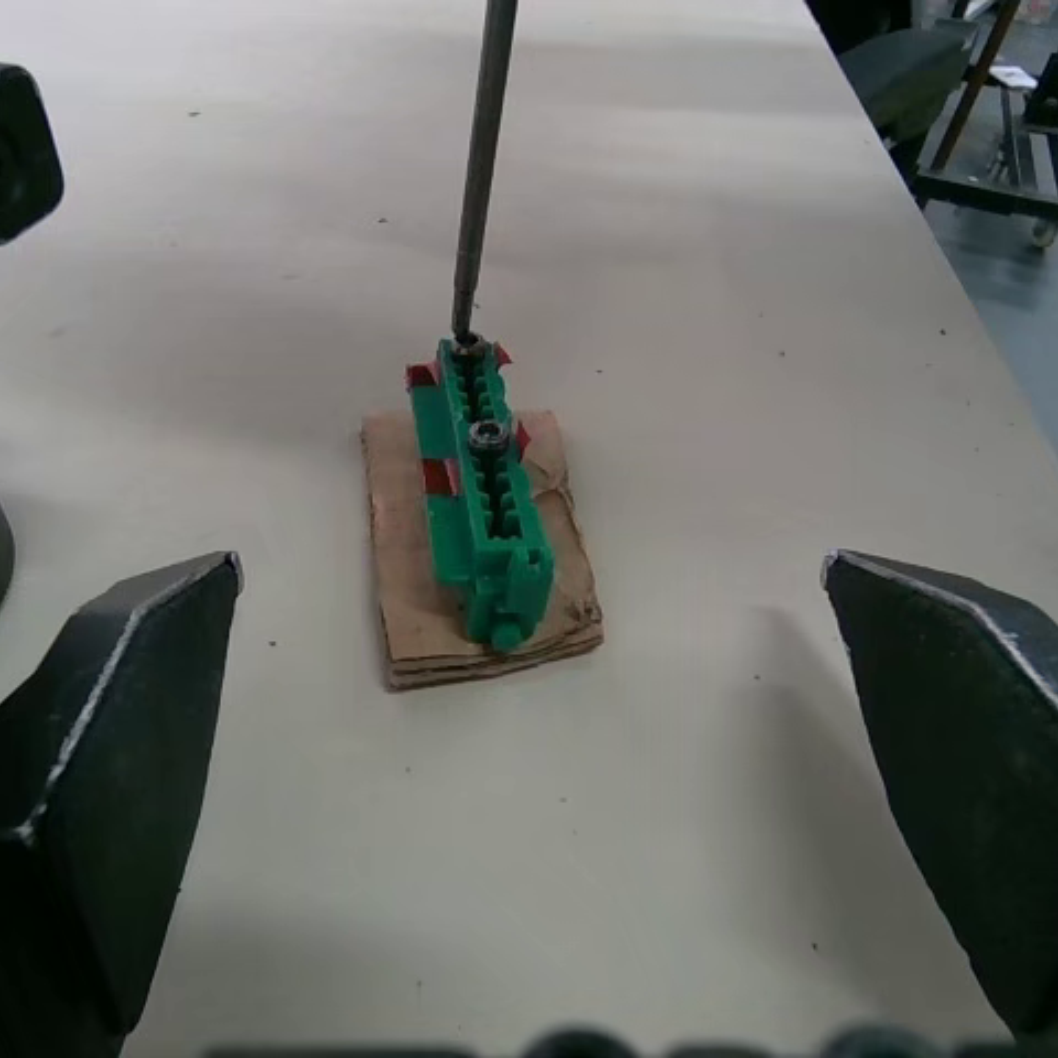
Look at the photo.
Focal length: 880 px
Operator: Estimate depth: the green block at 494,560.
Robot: 9.8 cm
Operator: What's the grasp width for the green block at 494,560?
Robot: 1.3 cm
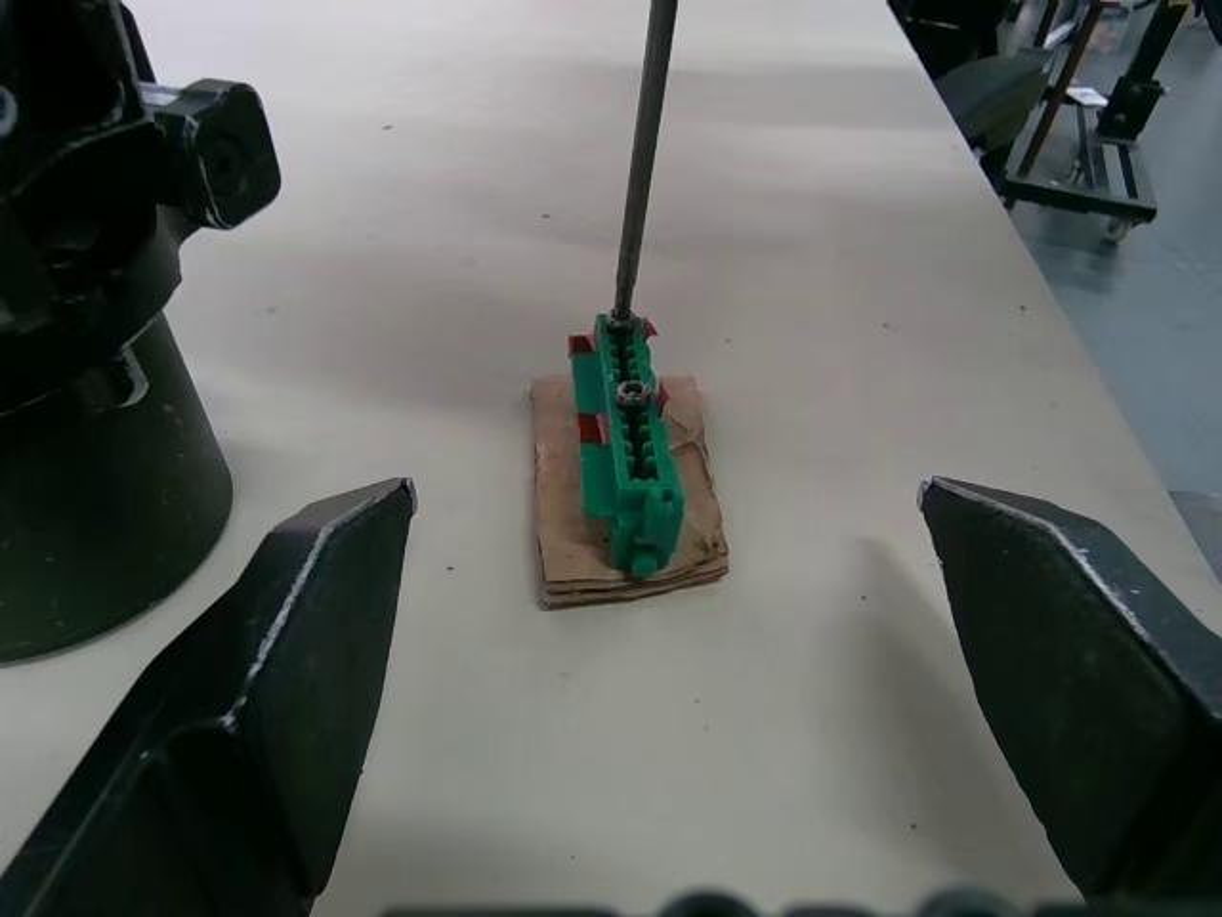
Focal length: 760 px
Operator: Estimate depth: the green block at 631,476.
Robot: 10.3 cm
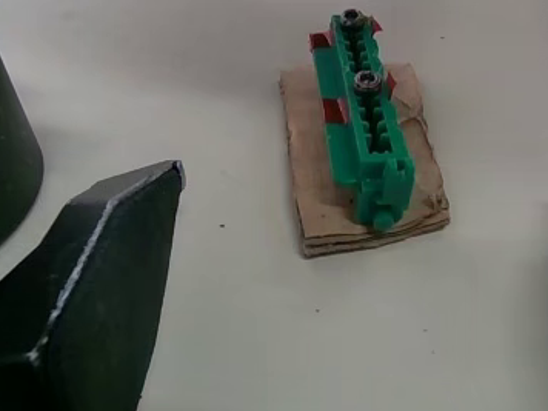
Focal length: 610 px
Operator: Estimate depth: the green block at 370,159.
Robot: 9.8 cm
